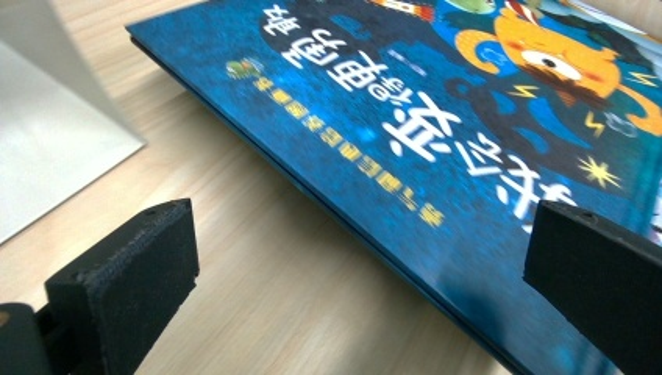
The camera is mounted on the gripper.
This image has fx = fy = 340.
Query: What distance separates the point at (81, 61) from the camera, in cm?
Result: Around 14.5 cm.
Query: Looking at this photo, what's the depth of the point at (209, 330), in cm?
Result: Looks like 12.7 cm.
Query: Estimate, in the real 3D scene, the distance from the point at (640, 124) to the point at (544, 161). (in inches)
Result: Best guess: 3.3 in.
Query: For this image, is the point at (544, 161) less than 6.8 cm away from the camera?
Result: No.
